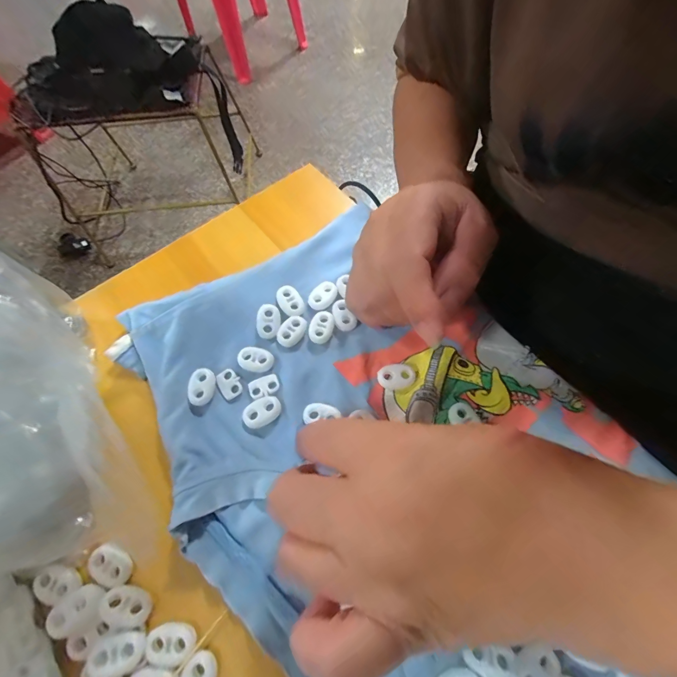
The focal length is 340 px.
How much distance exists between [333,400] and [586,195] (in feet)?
0.629

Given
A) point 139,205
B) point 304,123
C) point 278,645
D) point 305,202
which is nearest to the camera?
point 278,645

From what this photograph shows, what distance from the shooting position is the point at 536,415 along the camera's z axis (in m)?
0.192

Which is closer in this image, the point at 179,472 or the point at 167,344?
the point at 179,472

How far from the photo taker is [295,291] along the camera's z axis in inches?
8.85

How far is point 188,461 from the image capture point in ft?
0.585

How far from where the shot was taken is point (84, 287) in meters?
0.918

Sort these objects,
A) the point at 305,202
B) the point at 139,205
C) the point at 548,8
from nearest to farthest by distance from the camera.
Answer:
the point at 548,8 → the point at 305,202 → the point at 139,205

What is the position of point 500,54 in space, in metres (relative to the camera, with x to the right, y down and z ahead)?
(0.100, -0.175, 0.207)

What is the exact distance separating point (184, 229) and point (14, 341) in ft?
3.261

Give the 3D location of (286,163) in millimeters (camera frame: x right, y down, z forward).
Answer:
(-161, -544, 1046)

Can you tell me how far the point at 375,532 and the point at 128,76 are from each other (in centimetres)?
91.6

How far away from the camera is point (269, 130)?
113.6cm

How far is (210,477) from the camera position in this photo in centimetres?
18.0

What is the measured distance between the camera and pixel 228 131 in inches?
31.76

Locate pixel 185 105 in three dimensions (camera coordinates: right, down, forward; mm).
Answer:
(-294, -449, 647)

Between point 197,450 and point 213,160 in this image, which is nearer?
point 197,450

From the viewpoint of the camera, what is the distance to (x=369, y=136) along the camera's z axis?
3.620ft

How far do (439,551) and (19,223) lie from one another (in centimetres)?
144.7

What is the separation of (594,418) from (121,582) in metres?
0.263

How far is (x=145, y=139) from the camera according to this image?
3.889ft

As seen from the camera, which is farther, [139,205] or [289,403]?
[139,205]

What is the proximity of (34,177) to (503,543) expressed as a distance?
1.592 meters
